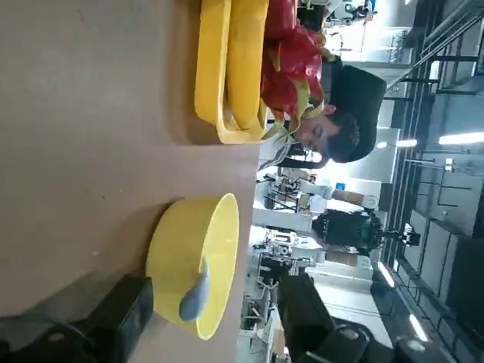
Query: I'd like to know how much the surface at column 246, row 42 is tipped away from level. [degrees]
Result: 74
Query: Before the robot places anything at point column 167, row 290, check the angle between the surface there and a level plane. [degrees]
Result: 75
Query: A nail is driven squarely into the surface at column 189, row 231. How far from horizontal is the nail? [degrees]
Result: 17
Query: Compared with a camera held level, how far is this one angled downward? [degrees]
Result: 11
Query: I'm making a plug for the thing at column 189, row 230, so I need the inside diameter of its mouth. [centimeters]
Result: 11.1
